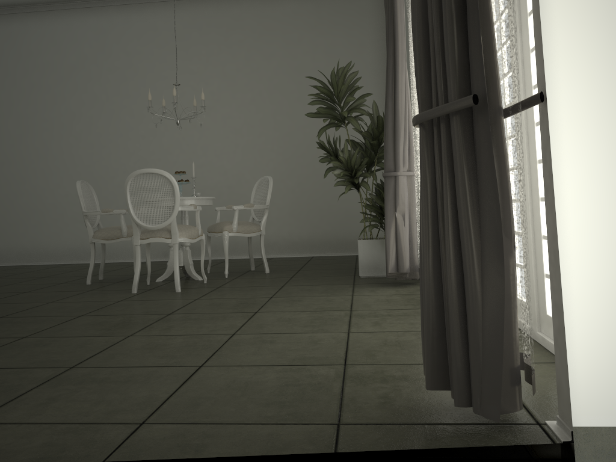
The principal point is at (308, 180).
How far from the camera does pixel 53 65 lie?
817 centimetres

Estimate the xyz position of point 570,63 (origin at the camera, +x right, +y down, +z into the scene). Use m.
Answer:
(0.78, -0.35, 1.58)

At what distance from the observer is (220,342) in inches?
106

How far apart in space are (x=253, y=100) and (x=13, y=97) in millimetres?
3772

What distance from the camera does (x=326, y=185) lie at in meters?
7.65

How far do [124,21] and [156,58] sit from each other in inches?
30.2

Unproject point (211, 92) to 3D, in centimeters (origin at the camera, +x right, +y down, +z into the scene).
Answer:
(-143, -131, 789)

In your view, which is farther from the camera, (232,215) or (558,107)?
(232,215)

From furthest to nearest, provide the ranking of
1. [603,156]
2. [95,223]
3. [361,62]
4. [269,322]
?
[361,62] → [95,223] → [269,322] → [603,156]

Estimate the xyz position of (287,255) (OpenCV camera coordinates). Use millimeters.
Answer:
(-290, 1073, 7643)

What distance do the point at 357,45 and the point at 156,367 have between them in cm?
625

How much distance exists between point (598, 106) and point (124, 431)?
1.72 m

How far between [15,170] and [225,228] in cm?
456

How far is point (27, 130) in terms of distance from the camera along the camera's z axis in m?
8.15

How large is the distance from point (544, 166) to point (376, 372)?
1.05 metres

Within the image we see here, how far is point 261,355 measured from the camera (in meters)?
2.41

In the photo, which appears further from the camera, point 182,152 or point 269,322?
point 182,152

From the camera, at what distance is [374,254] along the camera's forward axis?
16.5ft

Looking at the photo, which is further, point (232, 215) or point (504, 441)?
point (232, 215)

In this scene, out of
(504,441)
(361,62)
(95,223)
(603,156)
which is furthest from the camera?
(361,62)

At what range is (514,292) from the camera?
159 cm

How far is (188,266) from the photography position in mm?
5357

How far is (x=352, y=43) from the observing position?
7718mm
